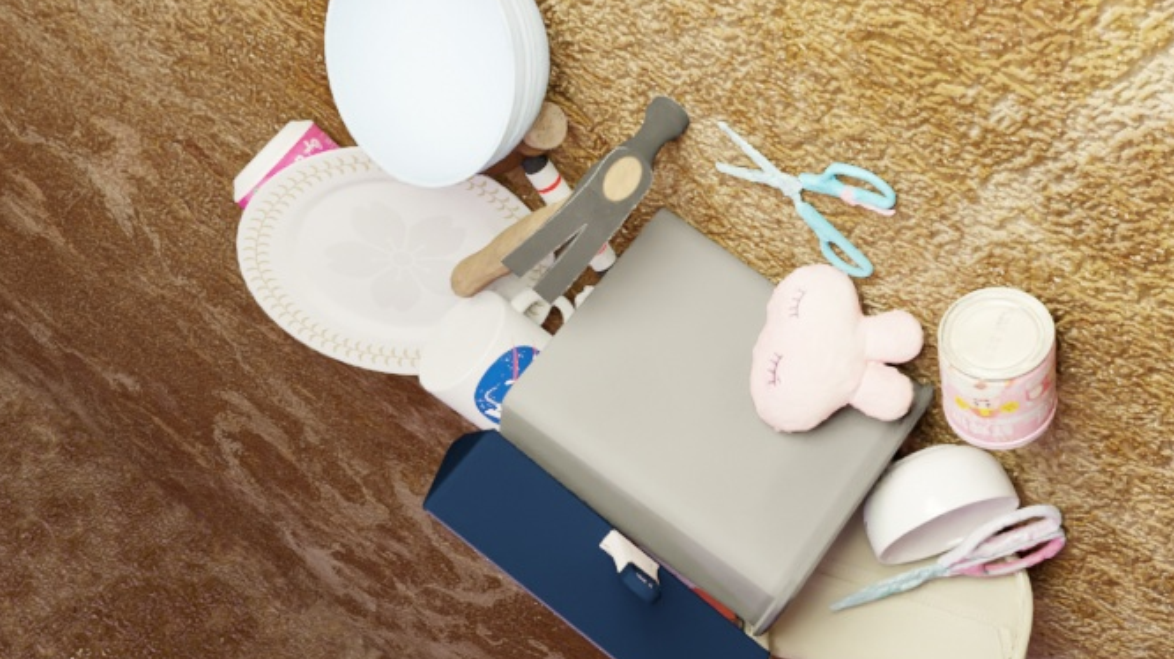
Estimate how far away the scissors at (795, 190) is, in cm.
97.4
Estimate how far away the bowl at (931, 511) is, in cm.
109.8
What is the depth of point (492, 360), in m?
1.216
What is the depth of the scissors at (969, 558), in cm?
112.2
